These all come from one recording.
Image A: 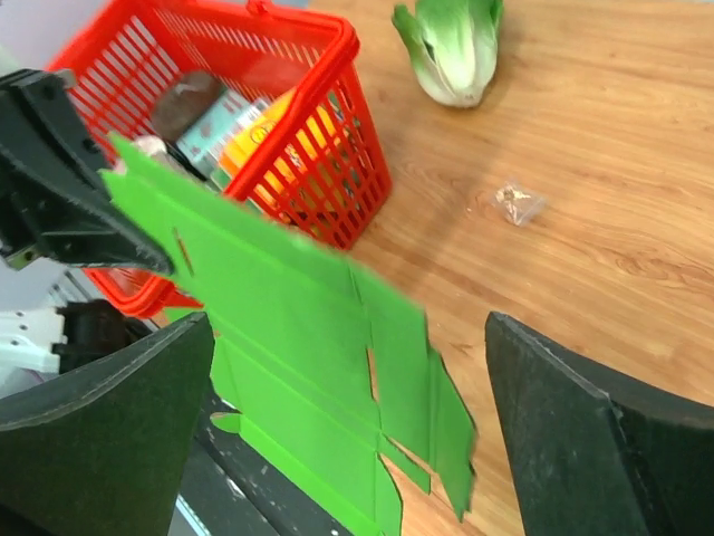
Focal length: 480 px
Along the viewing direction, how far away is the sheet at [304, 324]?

203 millimeters

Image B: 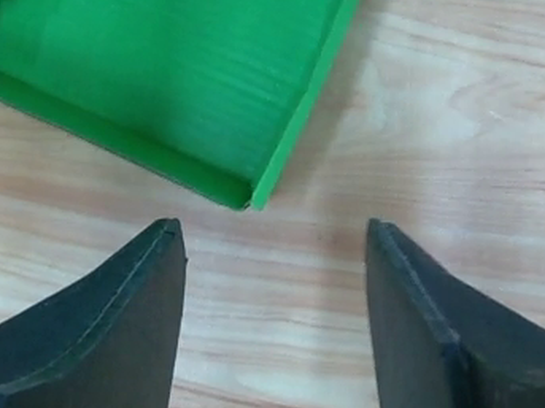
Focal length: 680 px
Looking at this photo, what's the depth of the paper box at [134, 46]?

227 millimeters

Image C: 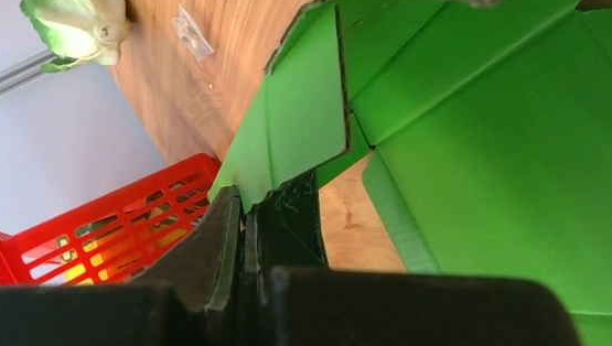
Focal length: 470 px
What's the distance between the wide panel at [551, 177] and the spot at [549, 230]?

18 millimeters

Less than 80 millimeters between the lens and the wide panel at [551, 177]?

no

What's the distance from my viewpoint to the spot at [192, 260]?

85 millimeters

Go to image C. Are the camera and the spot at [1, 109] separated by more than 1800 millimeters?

no

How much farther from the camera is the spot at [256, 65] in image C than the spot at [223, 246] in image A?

82 millimeters

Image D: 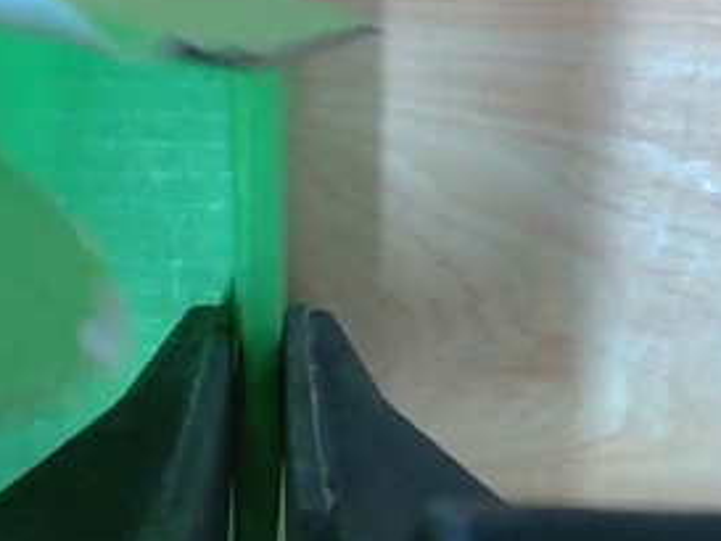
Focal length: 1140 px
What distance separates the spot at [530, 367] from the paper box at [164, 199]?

53 millimeters

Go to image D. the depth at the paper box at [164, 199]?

149 millimeters

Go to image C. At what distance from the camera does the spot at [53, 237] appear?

408 millimeters

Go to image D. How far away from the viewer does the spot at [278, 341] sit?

147 millimeters

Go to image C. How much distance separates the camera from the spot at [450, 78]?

162 millimeters

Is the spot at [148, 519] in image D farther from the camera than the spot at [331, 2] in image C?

no

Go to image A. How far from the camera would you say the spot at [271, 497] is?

514 millimeters

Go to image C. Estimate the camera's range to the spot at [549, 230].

155 millimeters

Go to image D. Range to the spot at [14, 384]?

151 millimeters

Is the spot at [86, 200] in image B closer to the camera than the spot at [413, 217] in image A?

yes

